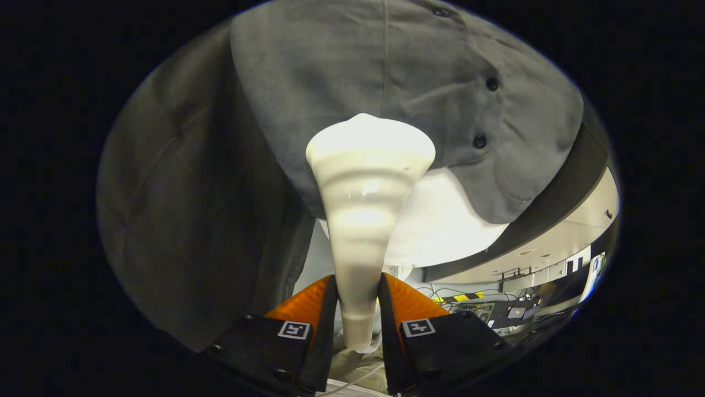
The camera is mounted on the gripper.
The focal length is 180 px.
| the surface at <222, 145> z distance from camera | 52.8 centimetres. |
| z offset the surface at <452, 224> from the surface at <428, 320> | 17.7 centimetres. |
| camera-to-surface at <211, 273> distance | 47.1 centimetres. |
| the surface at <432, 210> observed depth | 23.4 centimetres. |
